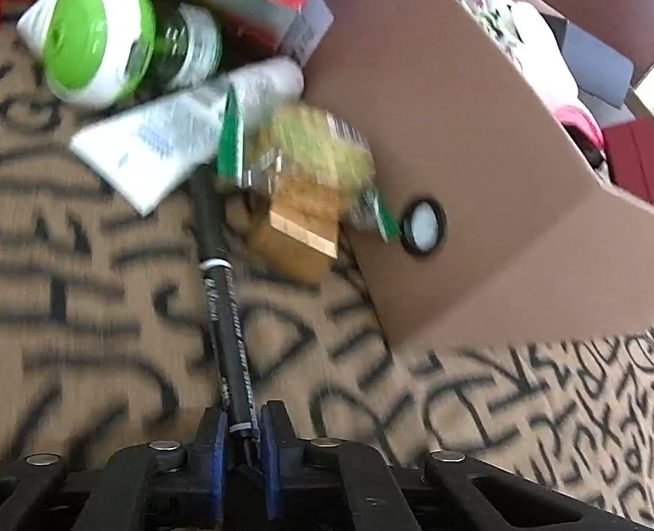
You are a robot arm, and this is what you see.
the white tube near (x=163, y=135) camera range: 231 millimeters
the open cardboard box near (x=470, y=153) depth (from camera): 215 millimeters
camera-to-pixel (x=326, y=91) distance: 296 millimeters
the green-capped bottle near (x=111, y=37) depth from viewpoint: 198 millimeters
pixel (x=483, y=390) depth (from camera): 260 millimeters
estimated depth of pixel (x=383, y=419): 211 millimeters
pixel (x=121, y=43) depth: 201 millimeters
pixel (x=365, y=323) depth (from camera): 242 millimeters
